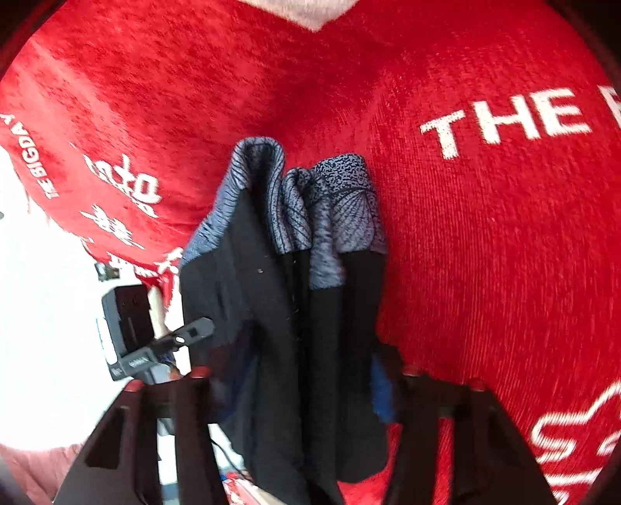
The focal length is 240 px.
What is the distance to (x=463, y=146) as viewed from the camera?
3.39 inches

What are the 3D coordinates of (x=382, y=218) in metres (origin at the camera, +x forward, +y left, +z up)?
(0.128, -0.043, 0.027)

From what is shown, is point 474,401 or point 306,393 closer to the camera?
point 474,401

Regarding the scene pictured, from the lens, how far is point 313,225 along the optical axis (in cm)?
10.1

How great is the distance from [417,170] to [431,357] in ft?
0.314

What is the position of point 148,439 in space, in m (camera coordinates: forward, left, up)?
(0.050, 0.051, -0.057)

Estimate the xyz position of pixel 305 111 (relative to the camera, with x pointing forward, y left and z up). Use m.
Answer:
(0.140, 0.000, 0.106)

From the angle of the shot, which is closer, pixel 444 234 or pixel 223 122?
pixel 444 234

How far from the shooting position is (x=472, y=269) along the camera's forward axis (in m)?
0.087

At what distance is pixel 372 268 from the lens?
108mm

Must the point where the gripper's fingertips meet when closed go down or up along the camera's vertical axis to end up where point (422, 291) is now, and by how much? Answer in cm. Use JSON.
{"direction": "up", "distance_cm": 2.4}

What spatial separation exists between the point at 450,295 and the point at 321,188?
0.078m

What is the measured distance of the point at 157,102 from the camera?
105mm

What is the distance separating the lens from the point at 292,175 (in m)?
0.097

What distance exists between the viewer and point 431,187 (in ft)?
0.337

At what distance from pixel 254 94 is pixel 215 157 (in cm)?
8.2

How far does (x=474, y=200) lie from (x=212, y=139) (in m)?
0.177

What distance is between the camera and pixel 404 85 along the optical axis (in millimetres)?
104

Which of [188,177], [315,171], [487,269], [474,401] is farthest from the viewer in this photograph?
[188,177]

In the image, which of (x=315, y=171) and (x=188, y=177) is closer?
(x=315, y=171)

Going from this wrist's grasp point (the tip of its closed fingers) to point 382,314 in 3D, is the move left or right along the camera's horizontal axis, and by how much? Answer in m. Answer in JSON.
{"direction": "right", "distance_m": 0.042}

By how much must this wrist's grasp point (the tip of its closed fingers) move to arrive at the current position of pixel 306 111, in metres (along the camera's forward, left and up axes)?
(0.012, 0.000, 0.143)

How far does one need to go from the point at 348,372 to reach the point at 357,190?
0.278 feet

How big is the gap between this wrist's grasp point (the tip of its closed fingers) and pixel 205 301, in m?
0.117

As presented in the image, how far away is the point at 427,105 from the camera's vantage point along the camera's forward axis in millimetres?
98

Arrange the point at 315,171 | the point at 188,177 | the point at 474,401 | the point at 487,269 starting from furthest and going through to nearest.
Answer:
the point at 188,177 → the point at 315,171 → the point at 487,269 → the point at 474,401

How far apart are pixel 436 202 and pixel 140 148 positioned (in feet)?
0.723
